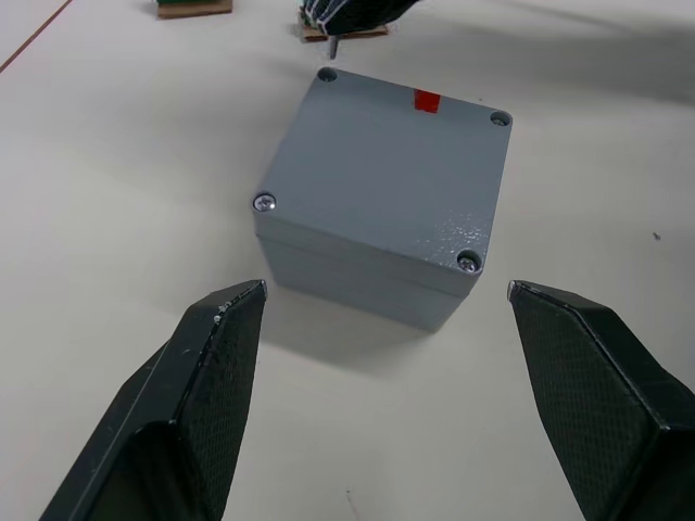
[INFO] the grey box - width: 7.6 cm
